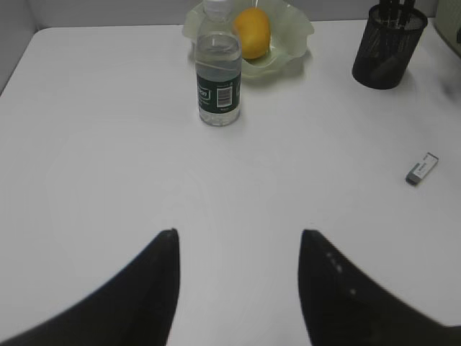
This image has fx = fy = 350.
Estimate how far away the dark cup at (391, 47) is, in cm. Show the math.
Actual size ≈ 7.4 cm
Endpoints: (362, 38), (412, 54)
Size in pixels = sqrt((412 - 362)^2 + (54 - 38)^2) = 52 px
Distance from the camera = focal length * actual size / size in pixels = 350 * 7.4 / 52 = 49.8 cm
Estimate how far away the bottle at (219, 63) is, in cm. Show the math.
Actual size ≈ 5.6 cm
Endpoints: (195, 63), (240, 63)
Size in pixels = 240 - 195 = 45 px
Distance from the camera = focal length * actual size / size in pixels = 350 * 5.6 / 45 = 43.6 cm
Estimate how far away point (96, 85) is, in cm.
55.5
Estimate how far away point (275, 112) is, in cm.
51.9
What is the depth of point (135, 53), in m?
0.615
